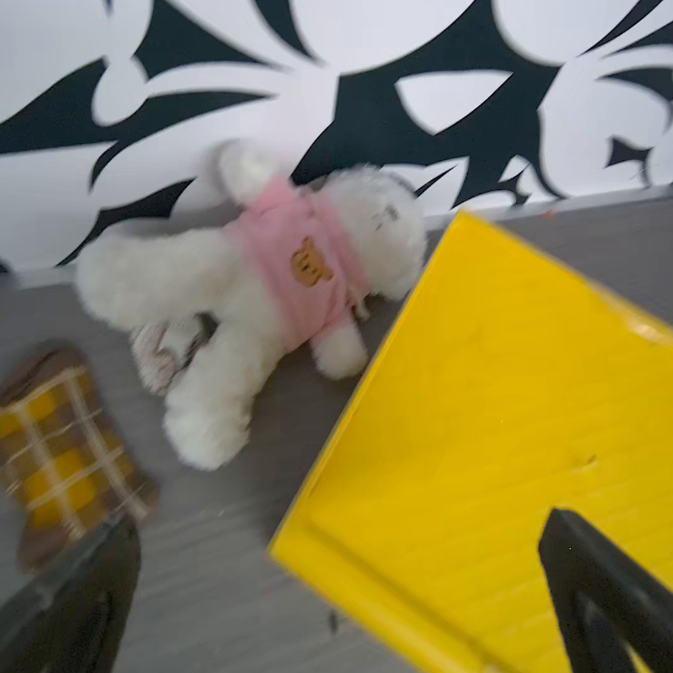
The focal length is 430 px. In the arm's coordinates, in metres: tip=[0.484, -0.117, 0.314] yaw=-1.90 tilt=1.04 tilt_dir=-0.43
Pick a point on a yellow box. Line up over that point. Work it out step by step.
Yellow box: at (532, 398)
Going straight down, the gripper lands at: (302, 553)
Error right in the picture: about 0.103 m
Error up in the picture: about 0.057 m
Picture right, in the arm's axes = (cos(yaw), sin(yaw)) = (cos(-1.90), sin(-1.90)) = (-0.323, -0.946)
Picture up, in the arm's axes = (-sin(yaw), cos(yaw)) = (0.946, -0.323)
Move = error right * picture right + error up * picture up = 0.103 * (-0.323, -0.946) + 0.057 * (0.946, -0.323) = (0.021, -0.116) m
New position = tip + move = (0.484, -0.117) + (0.021, -0.116) = (0.505, -0.233) m
Distance to move = sqrt(0.021^2 + (-0.116)^2) = 0.118 m
Lined up already (within 0.02 m)? 0.118 >= 0.02, so no
